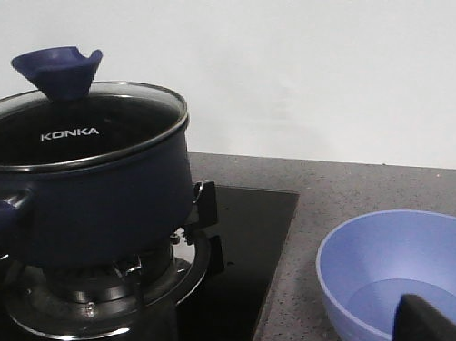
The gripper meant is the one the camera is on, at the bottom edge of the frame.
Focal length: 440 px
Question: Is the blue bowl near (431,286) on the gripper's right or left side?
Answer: right

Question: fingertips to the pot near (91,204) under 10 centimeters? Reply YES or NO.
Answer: NO

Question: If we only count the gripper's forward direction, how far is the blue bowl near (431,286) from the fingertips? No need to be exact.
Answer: 24 centimeters

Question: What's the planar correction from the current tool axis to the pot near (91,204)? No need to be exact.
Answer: left by 13 centimeters / down by 3 centimeters

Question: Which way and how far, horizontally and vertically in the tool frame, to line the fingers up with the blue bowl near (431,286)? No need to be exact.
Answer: right by 12 centimeters / down by 13 centimeters

